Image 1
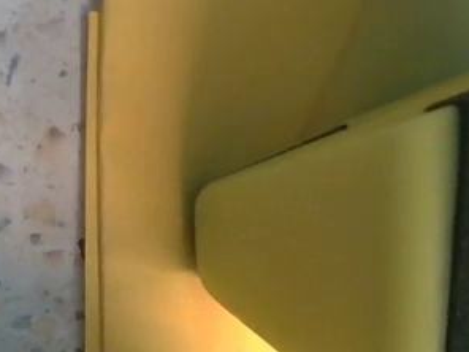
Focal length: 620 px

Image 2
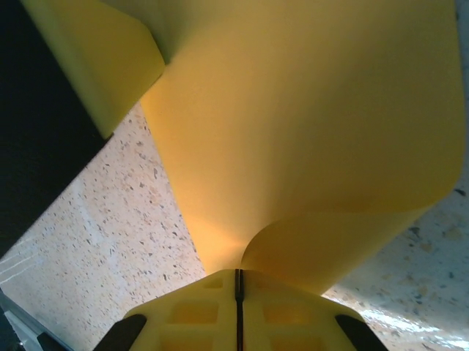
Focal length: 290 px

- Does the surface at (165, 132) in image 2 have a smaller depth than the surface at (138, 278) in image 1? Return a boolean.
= False
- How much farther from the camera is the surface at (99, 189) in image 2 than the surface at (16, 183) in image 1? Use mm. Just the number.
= 83
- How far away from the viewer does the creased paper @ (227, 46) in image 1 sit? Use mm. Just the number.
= 89
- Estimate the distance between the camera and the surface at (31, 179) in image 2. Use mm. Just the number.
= 58
